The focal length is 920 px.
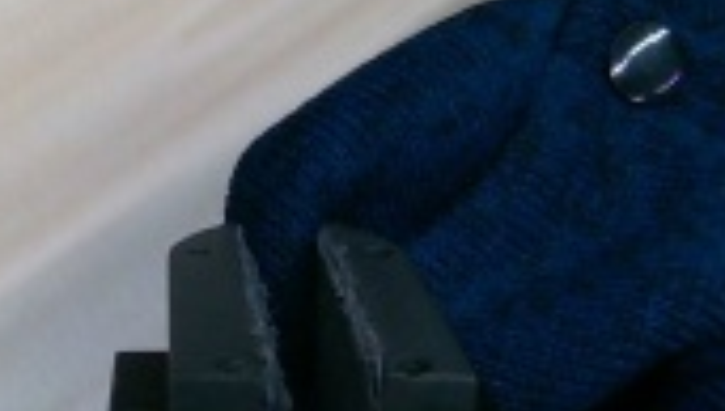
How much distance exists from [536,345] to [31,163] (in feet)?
0.427

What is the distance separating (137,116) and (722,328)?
137 millimetres

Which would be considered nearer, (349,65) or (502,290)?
(502,290)

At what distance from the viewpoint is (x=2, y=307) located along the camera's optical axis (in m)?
0.177

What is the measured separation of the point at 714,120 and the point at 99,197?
119 mm

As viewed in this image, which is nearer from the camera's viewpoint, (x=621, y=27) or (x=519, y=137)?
(x=519, y=137)

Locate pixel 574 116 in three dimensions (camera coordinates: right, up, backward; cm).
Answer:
(2.9, 1.2, -13.8)

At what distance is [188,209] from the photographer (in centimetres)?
20.0

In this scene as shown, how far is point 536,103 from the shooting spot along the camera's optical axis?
0.137m

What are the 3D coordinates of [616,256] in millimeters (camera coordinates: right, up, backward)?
(31, -7, -121)

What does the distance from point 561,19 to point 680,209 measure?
0.036 m

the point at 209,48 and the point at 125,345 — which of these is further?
the point at 209,48

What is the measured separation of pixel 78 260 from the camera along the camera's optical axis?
0.613 feet

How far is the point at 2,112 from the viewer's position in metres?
0.202

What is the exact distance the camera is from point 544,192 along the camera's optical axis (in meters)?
0.126

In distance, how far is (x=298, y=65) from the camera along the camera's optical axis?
0.230 metres

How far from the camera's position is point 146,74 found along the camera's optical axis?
0.713 ft

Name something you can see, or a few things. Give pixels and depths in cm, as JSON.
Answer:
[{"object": "shiny dark button", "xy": [646, 61], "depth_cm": 14.9}]
